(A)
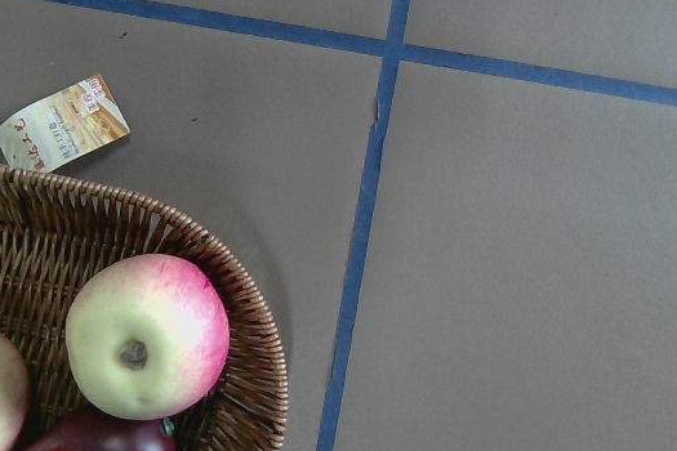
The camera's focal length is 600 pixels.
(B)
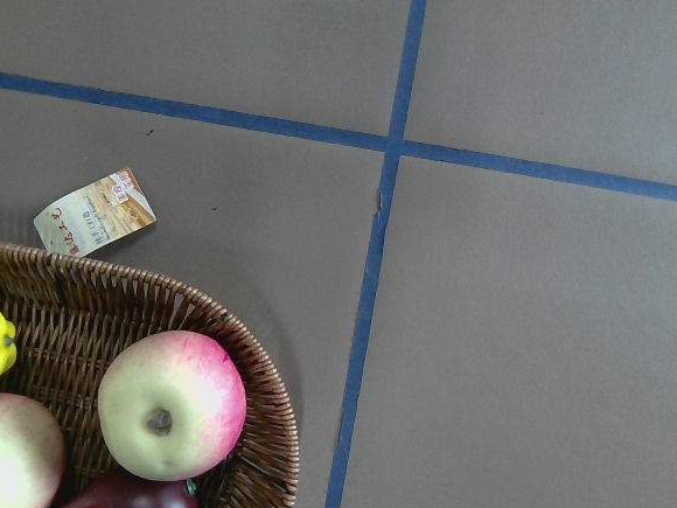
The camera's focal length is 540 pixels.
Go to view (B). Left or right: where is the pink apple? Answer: left
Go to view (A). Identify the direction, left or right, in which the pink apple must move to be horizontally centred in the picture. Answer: right
